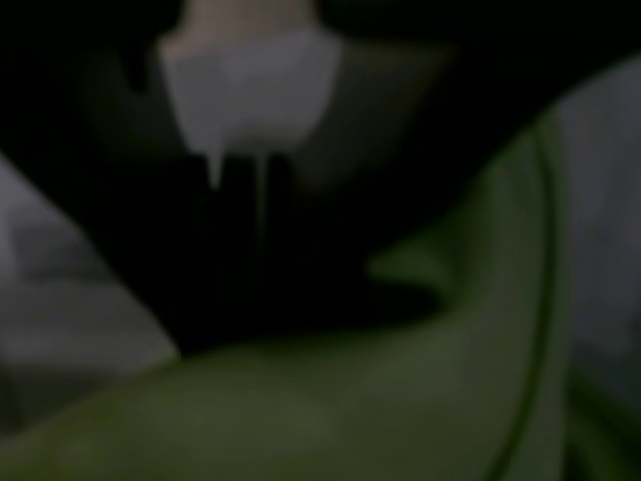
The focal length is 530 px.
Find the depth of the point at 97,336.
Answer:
10.9 cm from the camera.
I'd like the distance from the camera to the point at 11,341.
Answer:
10.4 cm or so.
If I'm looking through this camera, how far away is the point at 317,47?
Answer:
That's 13.4 cm.
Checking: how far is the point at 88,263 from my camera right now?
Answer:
Roughly 11.1 cm.
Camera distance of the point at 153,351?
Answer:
I'd estimate 11.3 cm.
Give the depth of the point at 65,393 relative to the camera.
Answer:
Somewhere near 10.6 cm.
